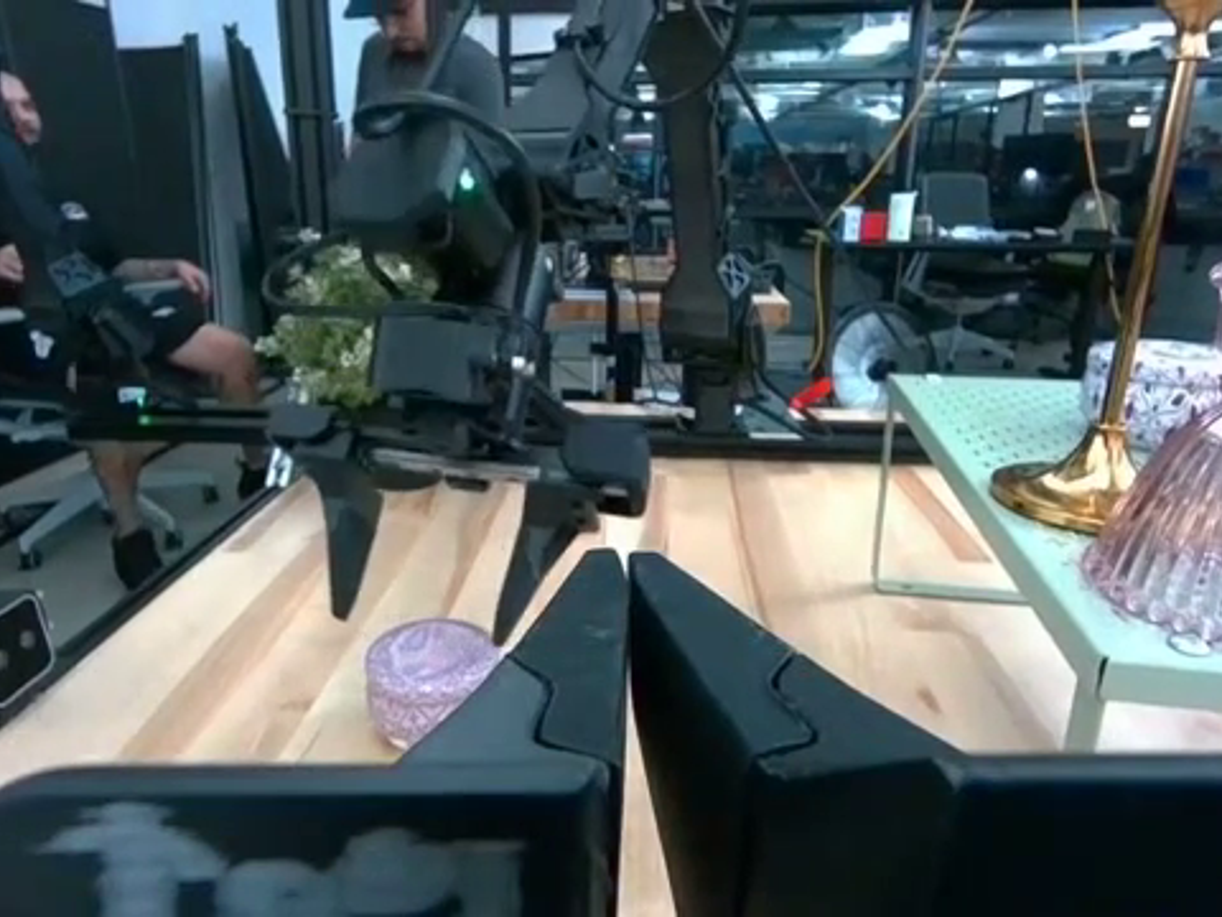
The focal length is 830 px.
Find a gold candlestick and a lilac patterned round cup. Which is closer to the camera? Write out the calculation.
Gold candlestick: pixel (1065, 492), depth ~ 28.4 cm
Lilac patterned round cup: pixel (431, 658), depth ~ 37.5 cm
Depths: 28.4 < 37.5
Answer: gold candlestick
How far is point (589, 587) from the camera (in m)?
0.092
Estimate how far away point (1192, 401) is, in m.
0.339
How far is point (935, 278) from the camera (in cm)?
432.1
